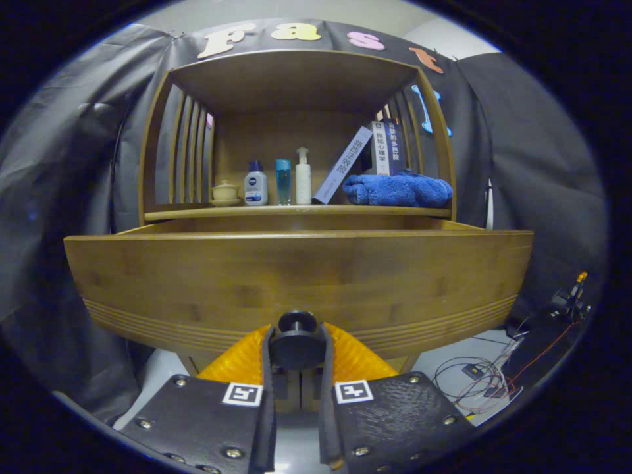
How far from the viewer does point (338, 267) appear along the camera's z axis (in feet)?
0.526

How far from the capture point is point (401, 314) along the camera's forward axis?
169mm

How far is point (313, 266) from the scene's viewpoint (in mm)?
159

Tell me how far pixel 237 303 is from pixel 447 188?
372 millimetres

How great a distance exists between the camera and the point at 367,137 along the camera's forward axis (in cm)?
48.1

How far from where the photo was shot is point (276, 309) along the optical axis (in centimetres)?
16.2

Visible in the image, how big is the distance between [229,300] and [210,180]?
57.2cm

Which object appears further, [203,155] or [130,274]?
[203,155]

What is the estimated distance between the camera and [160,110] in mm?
258

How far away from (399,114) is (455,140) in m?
0.506

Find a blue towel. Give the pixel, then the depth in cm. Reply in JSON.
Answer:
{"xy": [397, 189], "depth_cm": 32.2}

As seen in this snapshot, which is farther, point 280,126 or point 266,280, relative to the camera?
point 280,126

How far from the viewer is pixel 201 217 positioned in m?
0.313

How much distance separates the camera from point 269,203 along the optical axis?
628 millimetres

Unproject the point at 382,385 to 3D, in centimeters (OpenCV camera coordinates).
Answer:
(2.7, 6.4, 6.1)

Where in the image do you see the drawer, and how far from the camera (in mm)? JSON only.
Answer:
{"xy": [293, 277], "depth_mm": 158}

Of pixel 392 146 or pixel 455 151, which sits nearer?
pixel 392 146

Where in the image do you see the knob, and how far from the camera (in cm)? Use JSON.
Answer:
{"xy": [296, 338], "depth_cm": 11.3}

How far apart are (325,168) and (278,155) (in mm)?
154

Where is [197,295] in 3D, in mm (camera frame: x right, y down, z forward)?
(-98, 56, 153)

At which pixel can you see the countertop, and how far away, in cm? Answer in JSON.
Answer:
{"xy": [293, 210], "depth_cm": 31.5}
